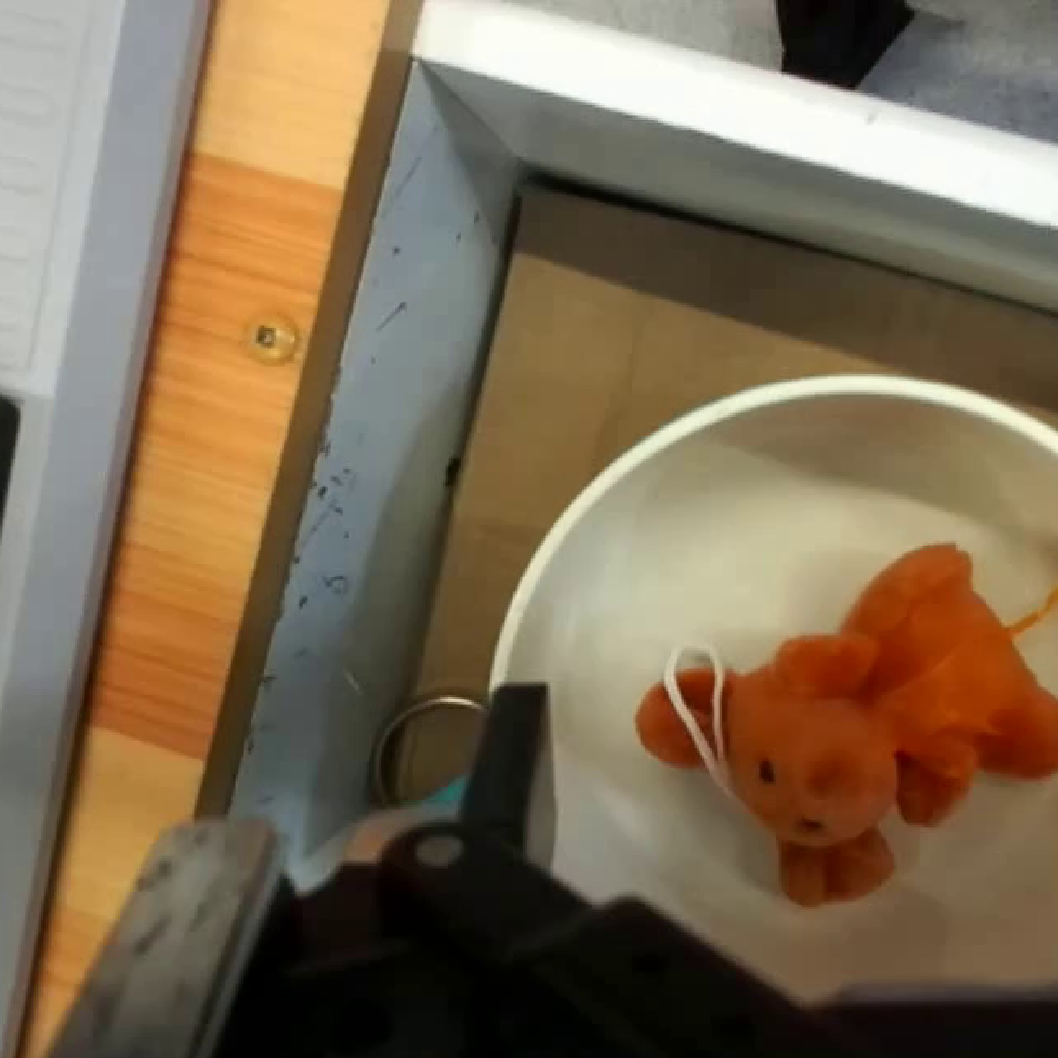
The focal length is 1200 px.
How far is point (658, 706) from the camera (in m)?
0.247
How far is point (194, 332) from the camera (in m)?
0.187
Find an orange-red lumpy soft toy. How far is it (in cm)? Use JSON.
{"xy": [891, 707], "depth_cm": 22.6}
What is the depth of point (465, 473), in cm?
27.4
